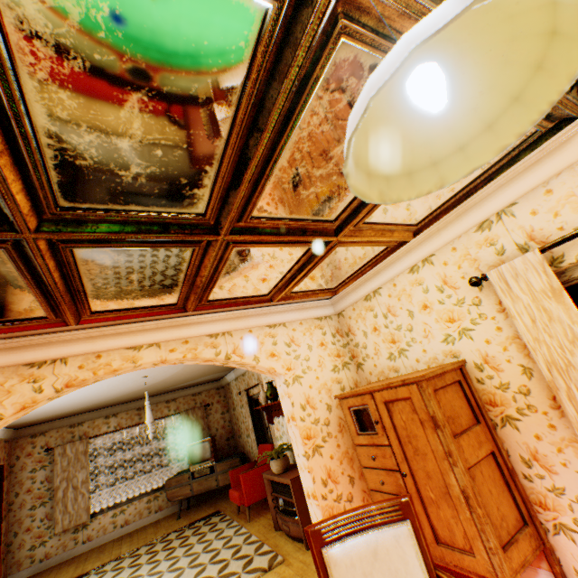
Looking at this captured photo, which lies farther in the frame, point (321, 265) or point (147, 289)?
point (321, 265)

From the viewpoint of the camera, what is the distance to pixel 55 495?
7133 mm

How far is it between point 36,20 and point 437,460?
3298 millimetres

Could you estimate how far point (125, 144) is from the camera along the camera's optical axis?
3.97 ft

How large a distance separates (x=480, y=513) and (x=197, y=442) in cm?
748

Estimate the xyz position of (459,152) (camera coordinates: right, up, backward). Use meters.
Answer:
(0.47, 0.38, -0.80)

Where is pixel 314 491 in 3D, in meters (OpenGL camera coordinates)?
(0.29, -2.27, -3.23)

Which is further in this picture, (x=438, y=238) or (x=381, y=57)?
(x=438, y=238)

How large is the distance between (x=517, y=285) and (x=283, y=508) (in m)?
5.06

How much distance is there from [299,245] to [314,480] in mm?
2678

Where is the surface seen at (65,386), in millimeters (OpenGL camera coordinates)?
(-2071, -900, -2678)

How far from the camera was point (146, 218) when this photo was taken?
5.29 feet

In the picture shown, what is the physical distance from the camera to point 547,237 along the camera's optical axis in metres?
2.20

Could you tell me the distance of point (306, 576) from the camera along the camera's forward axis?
3.52 metres

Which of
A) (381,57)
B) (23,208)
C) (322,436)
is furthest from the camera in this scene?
(322,436)

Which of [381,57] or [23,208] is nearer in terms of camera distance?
[381,57]

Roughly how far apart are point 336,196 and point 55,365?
295cm

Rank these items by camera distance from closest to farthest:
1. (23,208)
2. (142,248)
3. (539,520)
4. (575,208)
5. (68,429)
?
(23,208)
(142,248)
(575,208)
(539,520)
(68,429)

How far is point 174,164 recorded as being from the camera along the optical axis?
137cm

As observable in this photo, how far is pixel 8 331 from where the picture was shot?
7.65ft

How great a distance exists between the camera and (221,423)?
375 inches

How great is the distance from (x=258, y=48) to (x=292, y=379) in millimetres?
3329

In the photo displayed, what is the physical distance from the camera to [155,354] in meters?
3.12
